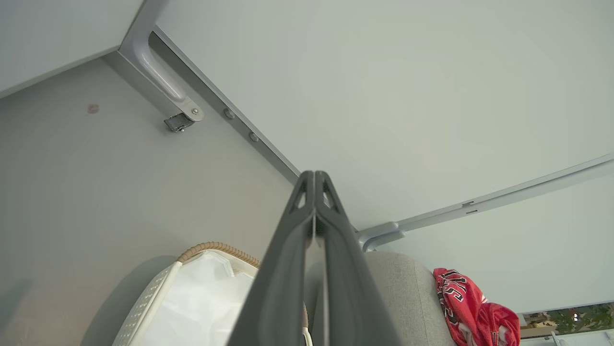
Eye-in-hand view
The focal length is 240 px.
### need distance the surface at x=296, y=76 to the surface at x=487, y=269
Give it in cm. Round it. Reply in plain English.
Measured point to point, the surface at x=296, y=76 and the surface at x=487, y=269 are 112cm apart.

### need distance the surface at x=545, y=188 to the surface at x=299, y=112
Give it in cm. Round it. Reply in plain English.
Measured point to point, the surface at x=545, y=188 and the surface at x=299, y=112 are 76cm apart.

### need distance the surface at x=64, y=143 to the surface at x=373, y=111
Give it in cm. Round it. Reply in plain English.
Measured point to point, the surface at x=64, y=143 and the surface at x=373, y=111 are 64cm apart.

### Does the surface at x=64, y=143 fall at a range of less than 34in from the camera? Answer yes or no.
Yes

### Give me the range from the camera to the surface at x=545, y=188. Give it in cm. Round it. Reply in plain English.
From the viewpoint of this photo, the surface at x=545, y=188 is 67cm away.

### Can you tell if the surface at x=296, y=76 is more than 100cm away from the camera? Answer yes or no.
No

